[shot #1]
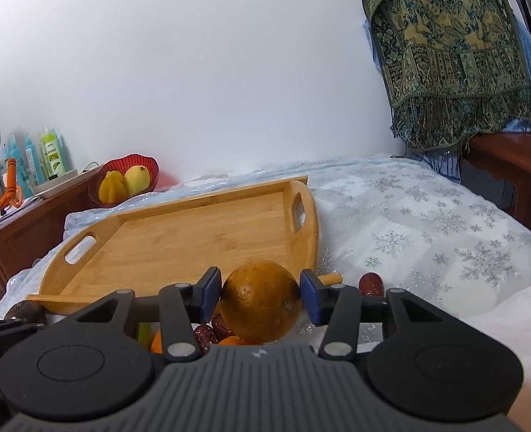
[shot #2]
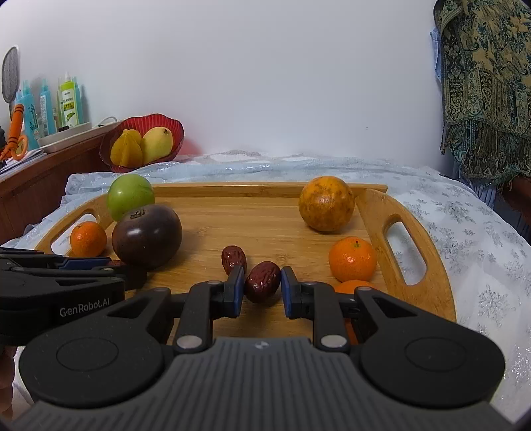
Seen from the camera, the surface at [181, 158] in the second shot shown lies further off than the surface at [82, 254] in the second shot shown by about 40 cm.
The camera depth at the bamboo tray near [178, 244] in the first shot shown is 33 cm.
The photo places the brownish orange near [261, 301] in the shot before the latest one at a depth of 12 cm.
